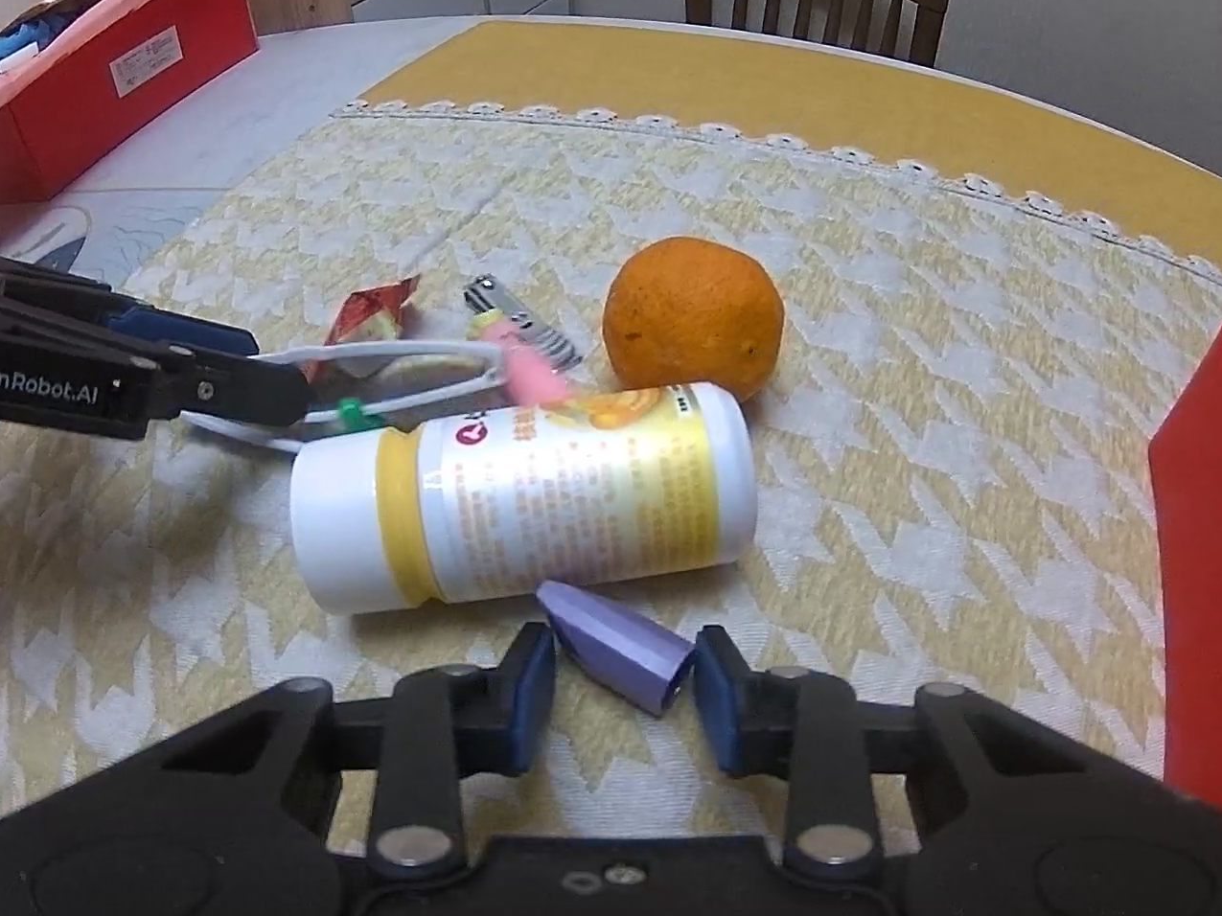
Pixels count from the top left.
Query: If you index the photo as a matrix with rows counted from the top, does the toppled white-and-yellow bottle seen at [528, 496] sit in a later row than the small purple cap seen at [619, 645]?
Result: No
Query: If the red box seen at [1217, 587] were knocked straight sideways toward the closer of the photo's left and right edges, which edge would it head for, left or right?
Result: Right
